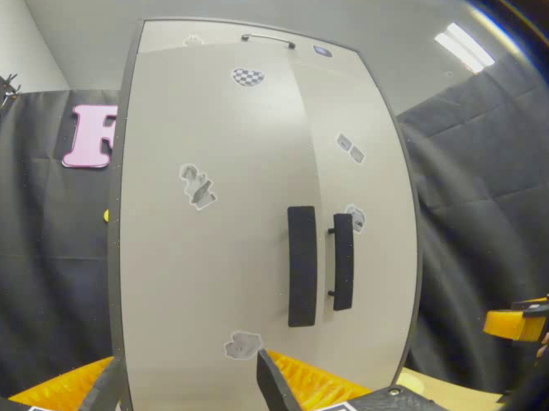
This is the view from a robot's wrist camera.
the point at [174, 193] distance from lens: 32.9 centimetres
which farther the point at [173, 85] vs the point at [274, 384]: The point at [173, 85]
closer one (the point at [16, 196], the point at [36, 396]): The point at [36, 396]
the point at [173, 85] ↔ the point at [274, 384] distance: 44.4 centimetres
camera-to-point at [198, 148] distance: 35.3 centimetres
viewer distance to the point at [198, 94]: 37.5 centimetres
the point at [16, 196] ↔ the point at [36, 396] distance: 94.4 centimetres
